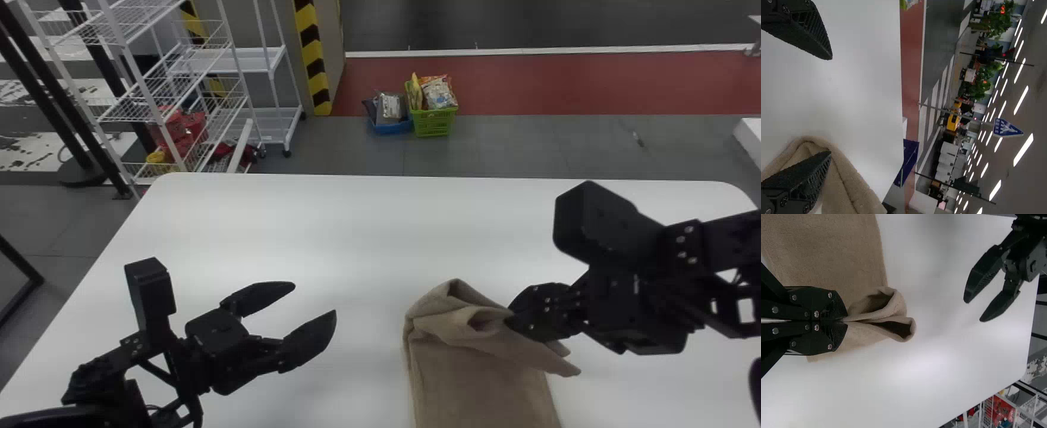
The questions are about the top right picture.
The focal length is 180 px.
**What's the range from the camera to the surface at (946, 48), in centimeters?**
Approximately 491.4 cm.

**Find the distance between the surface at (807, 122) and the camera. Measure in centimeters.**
Approximately 30.8 cm.

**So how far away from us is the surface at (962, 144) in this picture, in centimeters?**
Approximately 947.2 cm.

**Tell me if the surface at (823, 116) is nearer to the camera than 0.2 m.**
Nope.

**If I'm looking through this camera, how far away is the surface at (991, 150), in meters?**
Approximately 7.429 m.

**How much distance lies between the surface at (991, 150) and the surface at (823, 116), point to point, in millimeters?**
Approximately 8238 mm.

